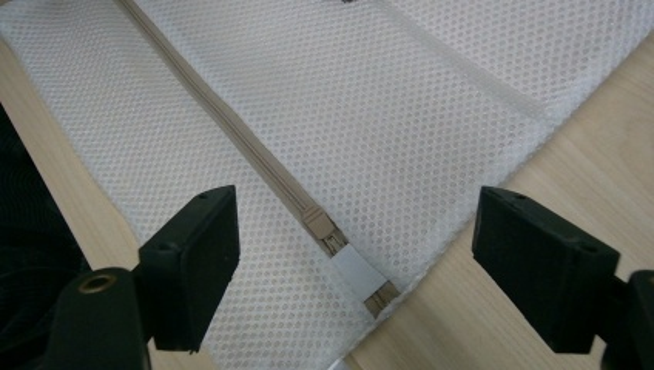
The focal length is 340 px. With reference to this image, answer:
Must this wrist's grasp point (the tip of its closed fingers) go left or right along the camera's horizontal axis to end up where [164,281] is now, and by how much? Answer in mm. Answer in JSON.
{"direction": "left", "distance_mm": 41}

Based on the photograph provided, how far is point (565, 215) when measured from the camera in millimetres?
150

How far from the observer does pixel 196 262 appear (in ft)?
0.23

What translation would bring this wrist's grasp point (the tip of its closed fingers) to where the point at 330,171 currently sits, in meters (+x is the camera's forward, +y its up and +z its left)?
(0.056, 0.015, 0.006)

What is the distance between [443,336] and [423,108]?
4.26 inches

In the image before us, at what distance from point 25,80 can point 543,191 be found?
0.32 metres

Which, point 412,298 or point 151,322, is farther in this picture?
point 412,298

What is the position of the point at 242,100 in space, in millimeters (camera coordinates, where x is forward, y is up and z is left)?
(190, 48, 47)

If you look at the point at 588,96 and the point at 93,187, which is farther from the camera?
the point at 93,187

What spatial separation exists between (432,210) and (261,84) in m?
0.12

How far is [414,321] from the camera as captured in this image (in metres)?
0.15

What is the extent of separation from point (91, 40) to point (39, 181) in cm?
10.0

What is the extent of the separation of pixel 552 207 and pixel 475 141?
0.149 ft

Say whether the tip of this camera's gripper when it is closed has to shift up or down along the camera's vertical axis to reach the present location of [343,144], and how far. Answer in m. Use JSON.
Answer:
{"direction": "up", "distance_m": 0.030}

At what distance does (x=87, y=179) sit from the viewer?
194 mm

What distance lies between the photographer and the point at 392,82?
6.95 inches

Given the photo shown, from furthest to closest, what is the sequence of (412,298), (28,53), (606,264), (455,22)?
(28,53) > (455,22) > (412,298) > (606,264)

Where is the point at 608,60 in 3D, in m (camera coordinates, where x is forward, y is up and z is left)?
(0.165, 0.062, -0.140)

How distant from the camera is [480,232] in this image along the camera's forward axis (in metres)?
0.09

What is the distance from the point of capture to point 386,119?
171 mm

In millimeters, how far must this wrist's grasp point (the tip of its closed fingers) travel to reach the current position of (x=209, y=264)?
51

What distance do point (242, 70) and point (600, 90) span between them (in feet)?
0.61

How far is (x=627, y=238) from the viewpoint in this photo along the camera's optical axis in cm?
14.4

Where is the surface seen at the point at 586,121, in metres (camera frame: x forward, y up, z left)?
(0.159, 0.031, -0.125)

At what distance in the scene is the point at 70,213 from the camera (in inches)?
7.44

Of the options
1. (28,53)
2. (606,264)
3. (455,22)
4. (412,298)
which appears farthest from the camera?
(28,53)
